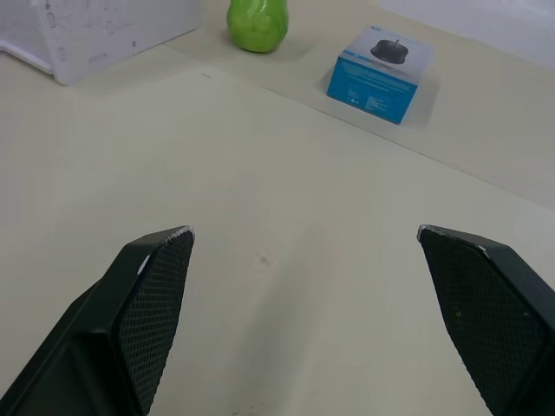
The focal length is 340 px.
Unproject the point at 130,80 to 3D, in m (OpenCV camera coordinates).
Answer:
(-0.138, -0.116, 0.315)

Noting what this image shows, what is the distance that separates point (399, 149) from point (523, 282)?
26.9cm

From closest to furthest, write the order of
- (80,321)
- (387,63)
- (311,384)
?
(80,321) → (311,384) → (387,63)

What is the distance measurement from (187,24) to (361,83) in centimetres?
21.6

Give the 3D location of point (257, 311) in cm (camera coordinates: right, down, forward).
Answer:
(-1.2, 5.8, 18.5)

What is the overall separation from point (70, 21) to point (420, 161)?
0.32m

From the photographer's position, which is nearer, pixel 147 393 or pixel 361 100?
pixel 147 393

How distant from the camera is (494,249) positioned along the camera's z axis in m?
0.07

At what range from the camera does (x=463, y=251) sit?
7.9 cm

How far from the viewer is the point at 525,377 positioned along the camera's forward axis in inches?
2.40

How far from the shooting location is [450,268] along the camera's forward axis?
0.09 m

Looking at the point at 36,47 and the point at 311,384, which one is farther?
the point at 36,47

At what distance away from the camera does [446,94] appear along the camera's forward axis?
40.6 centimetres

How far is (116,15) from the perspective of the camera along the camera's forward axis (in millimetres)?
306

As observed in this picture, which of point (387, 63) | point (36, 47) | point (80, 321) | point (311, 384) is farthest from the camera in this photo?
point (387, 63)

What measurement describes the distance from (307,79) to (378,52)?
0.08 meters

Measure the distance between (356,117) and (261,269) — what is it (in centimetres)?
20.4

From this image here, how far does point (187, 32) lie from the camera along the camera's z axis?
400 millimetres

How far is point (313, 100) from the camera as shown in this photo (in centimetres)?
34.7

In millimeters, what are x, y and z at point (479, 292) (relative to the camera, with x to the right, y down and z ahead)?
(43, 19, 73)

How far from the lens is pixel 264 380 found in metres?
0.16

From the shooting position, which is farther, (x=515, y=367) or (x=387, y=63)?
(x=387, y=63)
